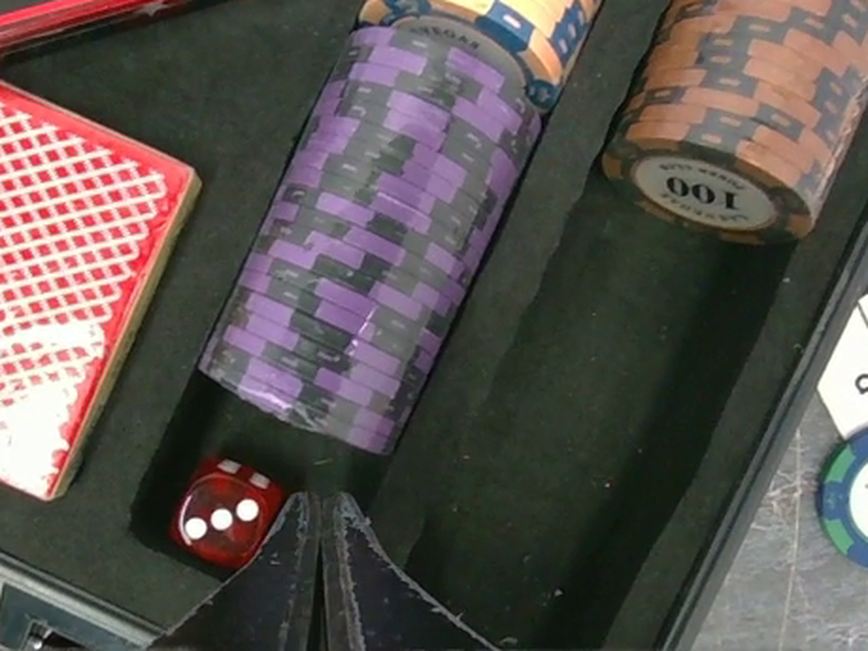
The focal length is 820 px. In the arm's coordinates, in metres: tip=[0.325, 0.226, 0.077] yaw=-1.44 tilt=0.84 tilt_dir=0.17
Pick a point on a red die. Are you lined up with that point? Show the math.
Red die: at (231, 502)
Going straight down, the gripper lands at: (334, 467)
Offset right in the picture ≈ -0.018 m
Offset up in the picture ≈ -0.001 m
Picture right, in the arm's axes = (cos(yaw), sin(yaw)) = (cos(-1.44), sin(-1.44)) = (0.130, -0.991)
Picture up, in the arm's axes = (-sin(yaw), cos(yaw)) = (0.991, 0.130)
Move = offset right · picture right + offset up · picture up = -0.018 · (0.130, -0.991) + (-0.001) · (0.991, 0.130) = (-0.003, 0.018) m
New position = tip + move = (0.325, 0.226) + (-0.003, 0.018) = (0.322, 0.244) m
Length of the move = √((-0.003)² + 0.018²) = 0.018 m
Lined up (within 0.02 m)? 0.018 < 0.02, so yes
